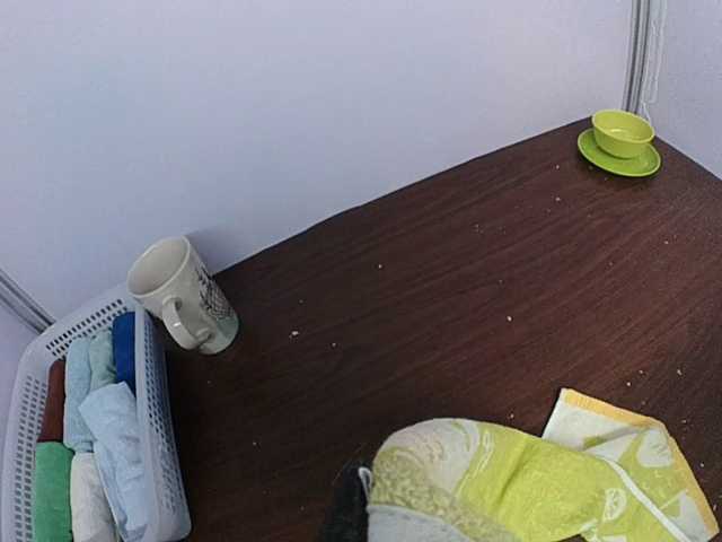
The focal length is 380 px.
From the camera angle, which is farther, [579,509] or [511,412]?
[511,412]

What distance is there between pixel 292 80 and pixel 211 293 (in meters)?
0.277

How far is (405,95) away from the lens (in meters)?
0.489

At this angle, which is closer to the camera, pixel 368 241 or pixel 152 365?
pixel 152 365

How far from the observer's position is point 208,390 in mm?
425

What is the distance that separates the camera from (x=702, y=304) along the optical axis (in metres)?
0.341

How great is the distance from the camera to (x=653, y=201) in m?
0.458

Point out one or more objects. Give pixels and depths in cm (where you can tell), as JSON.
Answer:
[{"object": "cream mug", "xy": [181, 299], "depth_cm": 37.3}, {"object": "white slatted basket", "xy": [158, 452]}, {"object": "bunched towel", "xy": [508, 486], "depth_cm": 25.2}]

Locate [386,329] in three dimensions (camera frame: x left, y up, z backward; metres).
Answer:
(-0.018, -0.053, -0.429)

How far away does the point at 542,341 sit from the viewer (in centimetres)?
37.4

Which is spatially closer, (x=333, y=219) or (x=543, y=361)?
(x=543, y=361)

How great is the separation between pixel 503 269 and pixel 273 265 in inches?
12.54

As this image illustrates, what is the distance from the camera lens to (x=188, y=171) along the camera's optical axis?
44.4 cm

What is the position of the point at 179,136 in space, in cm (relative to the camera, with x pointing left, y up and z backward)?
(23.8, 18.2, -40.9)

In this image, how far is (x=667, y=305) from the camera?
1.166 feet

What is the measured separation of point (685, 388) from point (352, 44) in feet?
1.812

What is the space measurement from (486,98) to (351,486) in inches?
23.47

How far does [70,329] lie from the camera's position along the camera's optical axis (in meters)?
0.421
